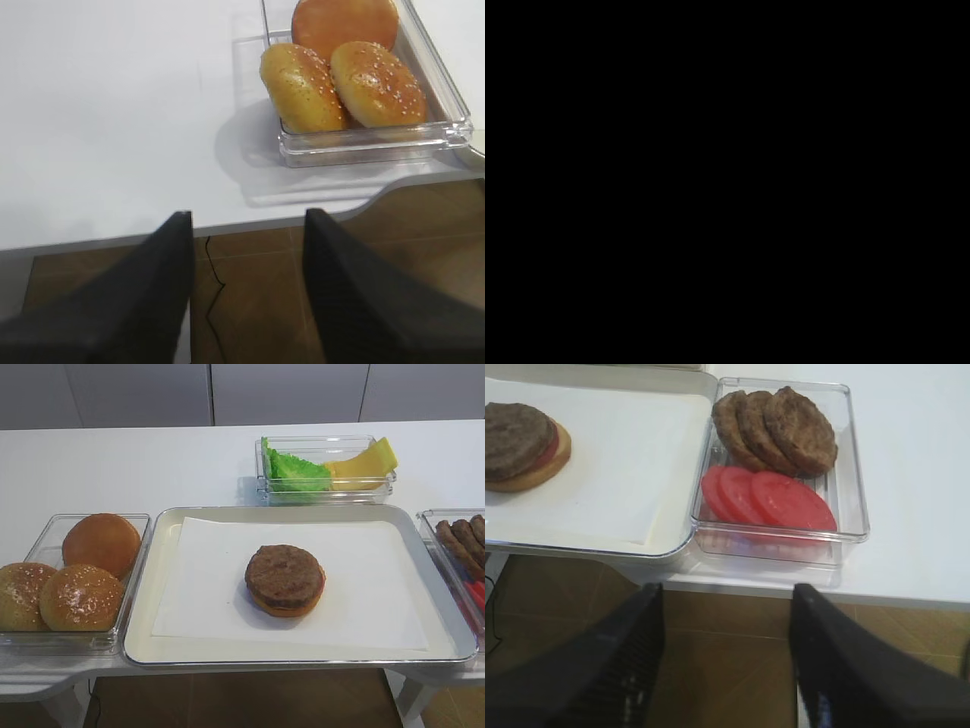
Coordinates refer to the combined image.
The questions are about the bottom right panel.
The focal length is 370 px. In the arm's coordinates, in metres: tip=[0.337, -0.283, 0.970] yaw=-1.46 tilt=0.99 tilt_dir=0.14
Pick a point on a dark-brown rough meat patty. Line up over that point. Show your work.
Dark-brown rough meat patty: pixel (512, 438)
Going straight down, the gripper lands at: (735, 703)
Offset right in the image ≈ -0.198 m
Offset up in the image ≈ 0.212 m
Image right, in the arm's axes = (cos(yaw), sin(yaw)) = (cos(-1.46), sin(-1.46)) = (0.111, -0.994)
Image up, in the arm's axes = (-sin(yaw), cos(yaw)) = (0.994, 0.111)
Move = offset right × image right + offset up × image up = -0.198 × (0.111, -0.994) + 0.212 × (0.994, 0.111) = (0.189, 0.220) m
New position = tip + move = (0.337, -0.283) + (0.189, 0.220) = (0.526, -0.063) m
Distance to move = √(0.189² + 0.220²) = 0.290 m
Already lined up (within 0.02 m)? 0.290 ≥ 0.02, so no
